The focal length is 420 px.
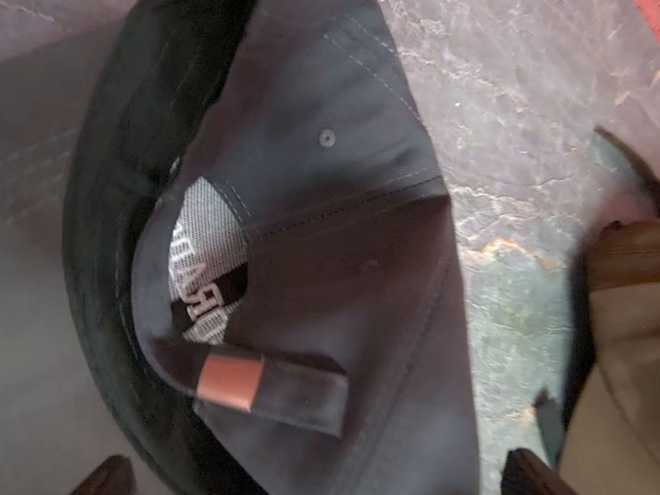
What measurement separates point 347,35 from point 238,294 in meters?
0.111

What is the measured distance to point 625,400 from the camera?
295mm

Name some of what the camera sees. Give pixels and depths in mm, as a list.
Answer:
- grey cap (340, 226): 185 mm
- strap (300, 398): 138 mm
- buckle (230, 375): 143 mm
- table (504, 56): 292 mm

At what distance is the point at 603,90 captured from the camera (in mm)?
352

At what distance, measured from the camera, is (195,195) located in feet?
0.574

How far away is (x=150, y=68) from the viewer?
0.108 m

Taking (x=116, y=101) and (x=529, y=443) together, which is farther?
(x=529, y=443)

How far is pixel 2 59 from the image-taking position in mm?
151

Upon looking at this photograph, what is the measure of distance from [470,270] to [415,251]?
0.394ft

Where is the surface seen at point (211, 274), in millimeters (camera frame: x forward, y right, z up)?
(184, -52, -11)

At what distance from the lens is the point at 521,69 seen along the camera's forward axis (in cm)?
30.1

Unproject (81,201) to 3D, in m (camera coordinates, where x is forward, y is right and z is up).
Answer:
(0.120, -0.072, 0.012)

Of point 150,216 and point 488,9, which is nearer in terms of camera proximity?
point 150,216

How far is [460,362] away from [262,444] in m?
0.072

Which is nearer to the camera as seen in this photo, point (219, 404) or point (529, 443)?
point (219, 404)

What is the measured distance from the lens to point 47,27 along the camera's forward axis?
159mm

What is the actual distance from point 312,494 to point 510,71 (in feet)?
0.919

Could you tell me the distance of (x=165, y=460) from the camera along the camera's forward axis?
5.52 inches
